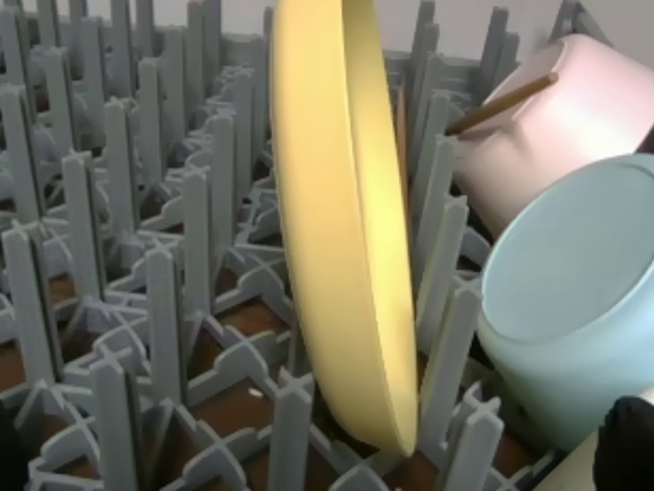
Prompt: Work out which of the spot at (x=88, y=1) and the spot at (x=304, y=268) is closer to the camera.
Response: spot at (x=304, y=268)

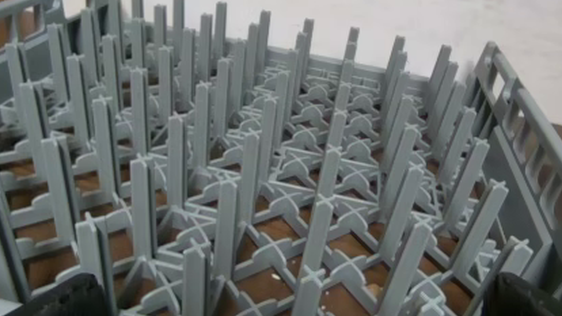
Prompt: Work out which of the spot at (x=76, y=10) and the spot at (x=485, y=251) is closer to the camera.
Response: spot at (x=485, y=251)

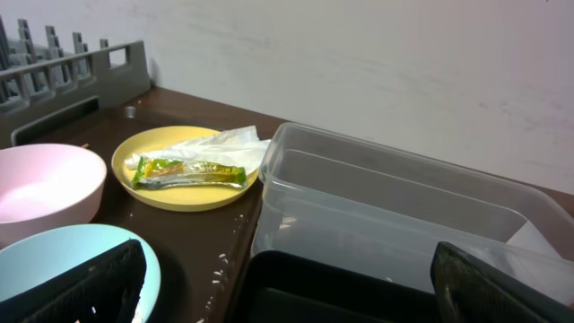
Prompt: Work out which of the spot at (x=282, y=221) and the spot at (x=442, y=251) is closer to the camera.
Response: spot at (x=442, y=251)

